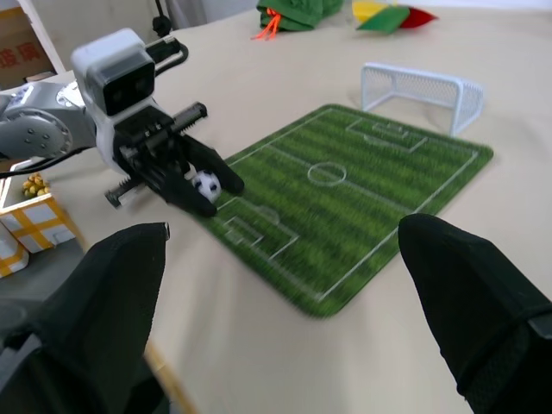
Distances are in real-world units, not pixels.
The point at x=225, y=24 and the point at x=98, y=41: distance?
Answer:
73.3 cm
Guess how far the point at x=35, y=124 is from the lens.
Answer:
30.6 cm
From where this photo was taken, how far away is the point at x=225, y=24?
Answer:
87.1 cm
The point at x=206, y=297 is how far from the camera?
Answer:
23.2 cm
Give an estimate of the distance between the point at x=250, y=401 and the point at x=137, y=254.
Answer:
13.5 cm
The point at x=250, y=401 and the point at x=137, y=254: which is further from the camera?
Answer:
the point at x=250, y=401
